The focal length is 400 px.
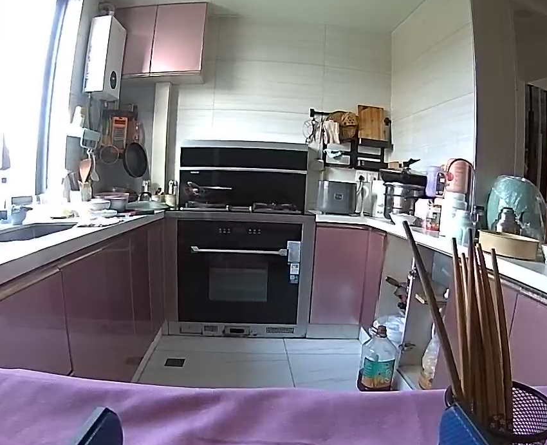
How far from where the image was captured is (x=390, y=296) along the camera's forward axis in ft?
7.058

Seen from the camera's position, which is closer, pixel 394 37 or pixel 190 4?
pixel 190 4

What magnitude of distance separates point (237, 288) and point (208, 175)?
2.891 feet

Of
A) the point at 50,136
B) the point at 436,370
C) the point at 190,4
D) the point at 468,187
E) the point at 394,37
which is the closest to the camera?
the point at 436,370

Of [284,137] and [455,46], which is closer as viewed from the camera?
[455,46]

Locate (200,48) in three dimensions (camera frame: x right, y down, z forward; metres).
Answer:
(-0.516, -1.269, 2.633)

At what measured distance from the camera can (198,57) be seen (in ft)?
8.663

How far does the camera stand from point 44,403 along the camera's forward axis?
1.166ft

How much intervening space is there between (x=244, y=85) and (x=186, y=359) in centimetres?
203.1

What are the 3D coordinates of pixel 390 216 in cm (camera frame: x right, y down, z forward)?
(69.0, -4.8, 227.8)

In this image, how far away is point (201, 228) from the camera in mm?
2438

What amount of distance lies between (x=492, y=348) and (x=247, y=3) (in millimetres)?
2940

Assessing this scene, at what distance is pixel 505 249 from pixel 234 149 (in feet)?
6.941

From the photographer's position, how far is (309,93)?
9.780ft

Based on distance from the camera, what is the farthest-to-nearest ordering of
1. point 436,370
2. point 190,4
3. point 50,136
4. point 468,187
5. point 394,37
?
1. point 394,37
2. point 190,4
3. point 50,136
4. point 468,187
5. point 436,370

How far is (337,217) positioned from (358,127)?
89.9cm

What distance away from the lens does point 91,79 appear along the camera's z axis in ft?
7.478

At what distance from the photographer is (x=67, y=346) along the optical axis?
0.937 metres

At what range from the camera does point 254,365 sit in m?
2.094

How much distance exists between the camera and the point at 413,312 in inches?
71.63

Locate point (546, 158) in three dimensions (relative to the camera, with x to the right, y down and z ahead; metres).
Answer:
(2.396, -0.686, 2.897)

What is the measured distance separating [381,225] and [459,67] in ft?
3.380
